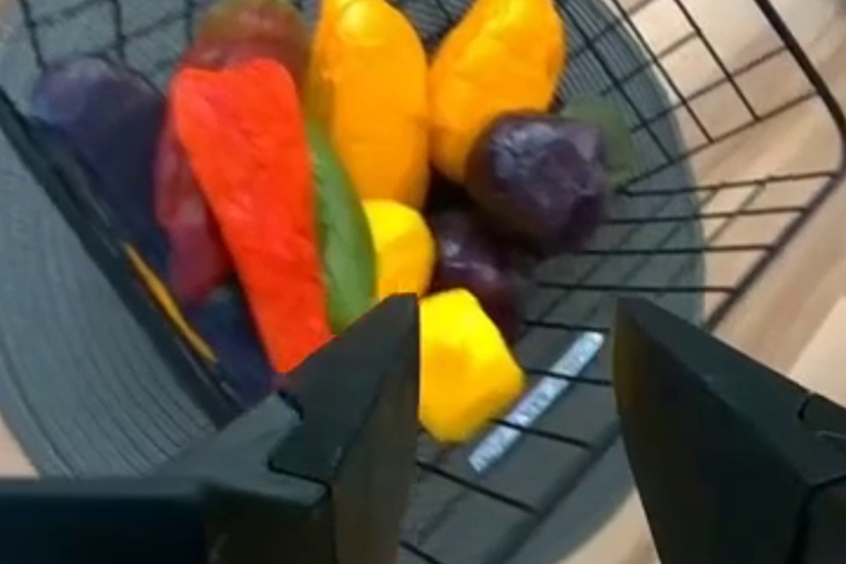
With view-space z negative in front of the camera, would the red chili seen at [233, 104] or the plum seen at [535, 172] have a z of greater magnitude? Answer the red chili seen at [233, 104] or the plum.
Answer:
the plum
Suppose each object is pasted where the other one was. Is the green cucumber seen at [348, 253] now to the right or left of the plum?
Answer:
right
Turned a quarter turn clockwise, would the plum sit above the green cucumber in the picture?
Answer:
no
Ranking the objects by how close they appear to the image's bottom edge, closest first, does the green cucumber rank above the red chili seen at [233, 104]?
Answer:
yes
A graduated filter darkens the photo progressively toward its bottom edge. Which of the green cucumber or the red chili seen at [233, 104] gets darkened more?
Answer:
the green cucumber
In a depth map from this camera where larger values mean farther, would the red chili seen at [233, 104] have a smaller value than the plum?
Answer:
yes
